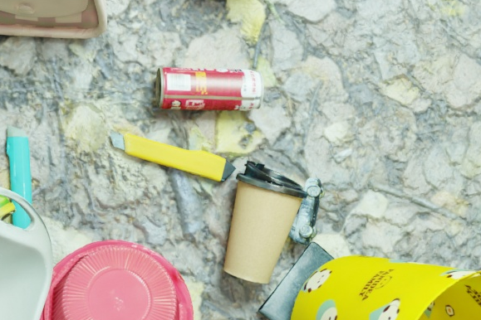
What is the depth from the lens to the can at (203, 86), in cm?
97.8
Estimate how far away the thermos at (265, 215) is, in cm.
96.7
